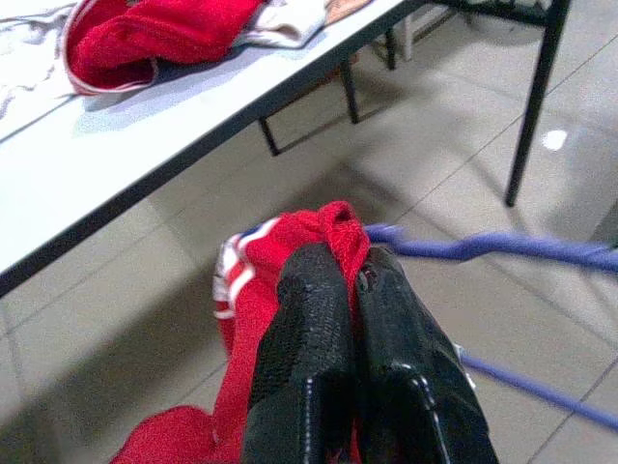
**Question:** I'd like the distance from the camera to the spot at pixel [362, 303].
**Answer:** Roughly 6.9 cm from the viewpoint.

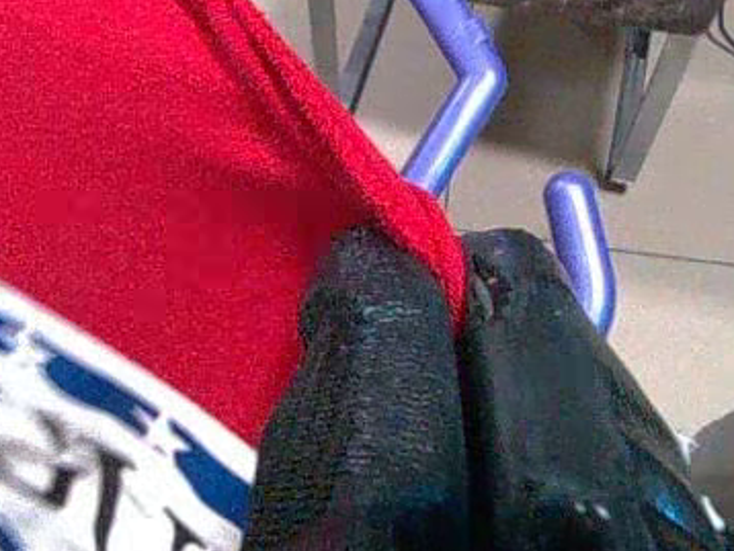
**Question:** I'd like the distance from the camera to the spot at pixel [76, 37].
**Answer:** Roughly 11.5 cm from the viewpoint.

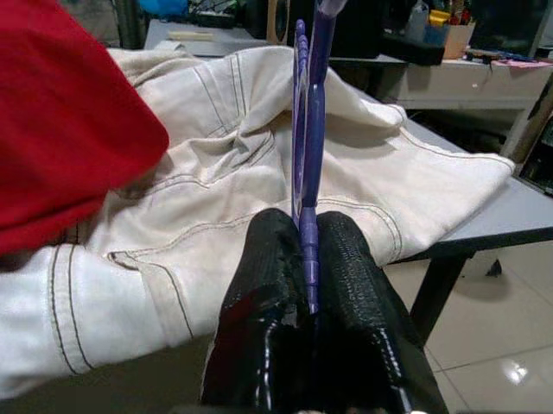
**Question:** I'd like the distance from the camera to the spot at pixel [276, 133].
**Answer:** Roughly 32.2 cm from the viewpoint.

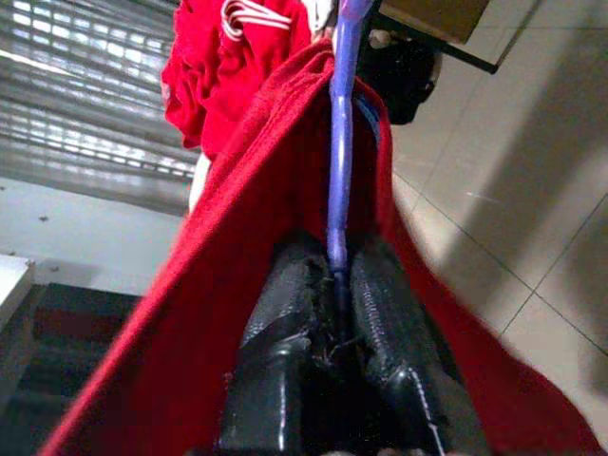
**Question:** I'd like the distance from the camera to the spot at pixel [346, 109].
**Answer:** Roughly 8.7 cm from the viewpoint.

